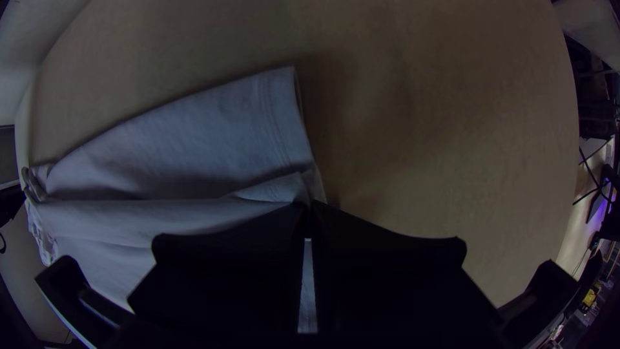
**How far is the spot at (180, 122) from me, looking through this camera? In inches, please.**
4.0 inches

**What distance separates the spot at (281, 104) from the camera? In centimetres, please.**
9.7 centimetres

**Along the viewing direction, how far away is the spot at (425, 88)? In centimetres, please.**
10.8 centimetres

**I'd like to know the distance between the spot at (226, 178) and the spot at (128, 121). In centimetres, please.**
8.4 centimetres

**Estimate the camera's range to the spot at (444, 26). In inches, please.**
4.0 inches

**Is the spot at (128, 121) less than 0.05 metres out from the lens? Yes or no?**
No

